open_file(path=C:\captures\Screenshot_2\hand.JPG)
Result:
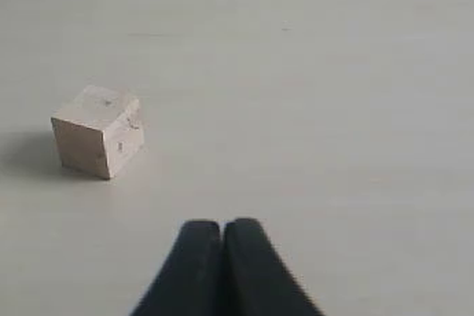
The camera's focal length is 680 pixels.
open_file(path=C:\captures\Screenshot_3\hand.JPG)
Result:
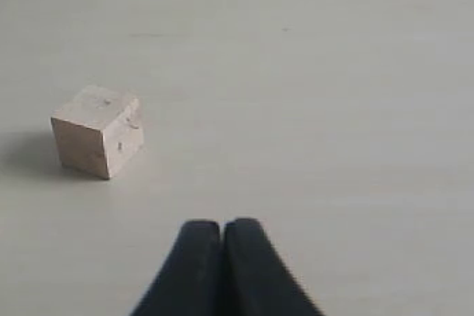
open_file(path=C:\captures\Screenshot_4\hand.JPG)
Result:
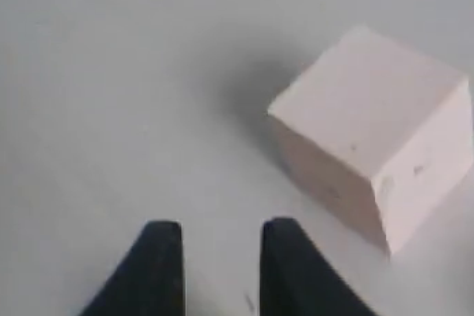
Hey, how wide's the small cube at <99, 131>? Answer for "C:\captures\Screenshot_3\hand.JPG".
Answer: Best guess: 5.5 centimetres.
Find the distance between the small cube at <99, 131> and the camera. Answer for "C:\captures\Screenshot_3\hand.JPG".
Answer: Depth: 40.0 centimetres.
